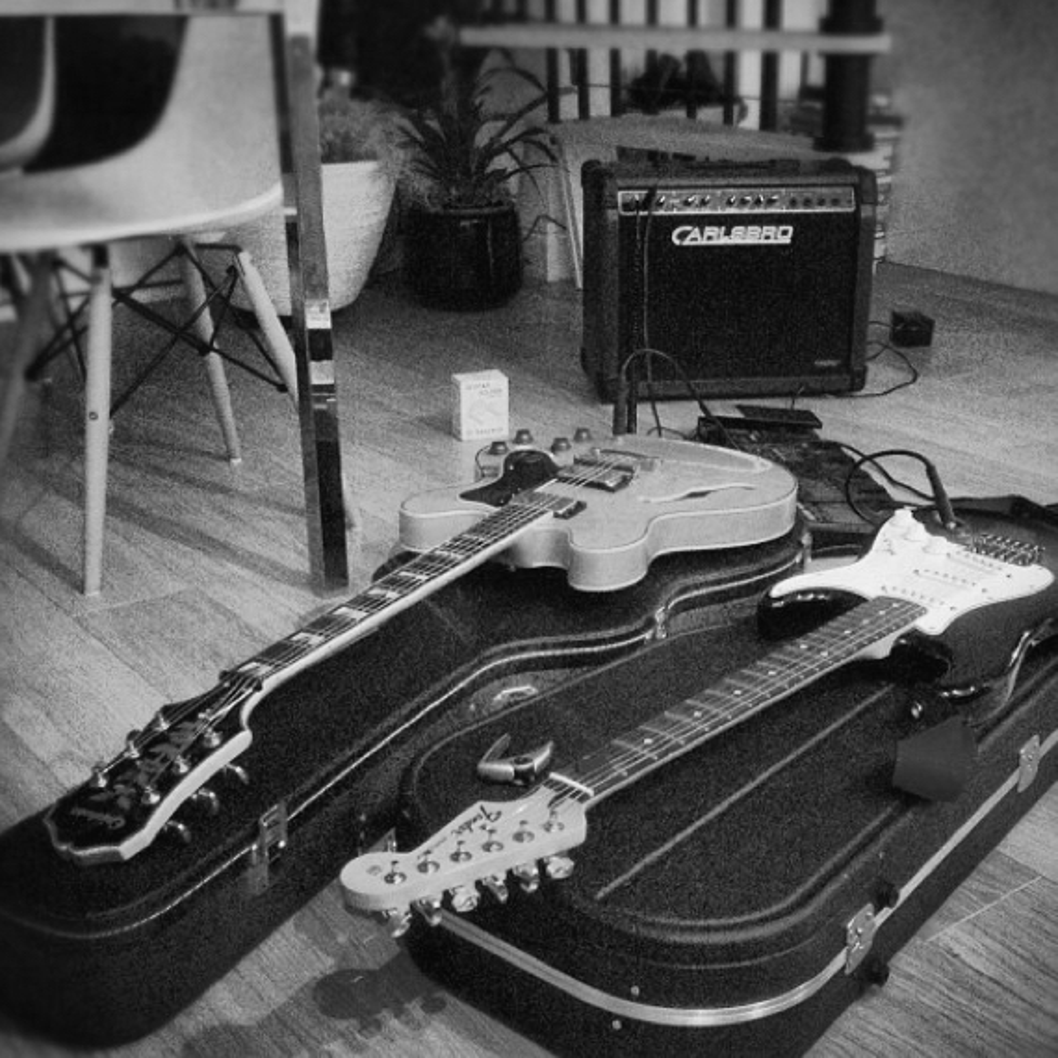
The guitar amplifier at (x=726, y=277) width?
0.44 meters.
Planning a pinch grasp on the dark plant pot at (x=463, y=257): how wide is it?
0.22 meters.
Measure longest side of the white plant pot at (x=340, y=231).
0.36 meters.
Depth estimate for the guitar amplifier at (x=726, y=277), please.
3.09 meters.
what is distance between the guitar amplifier at (x=726, y=277) and the white plant pot at (x=340, y=231)
0.87 meters.
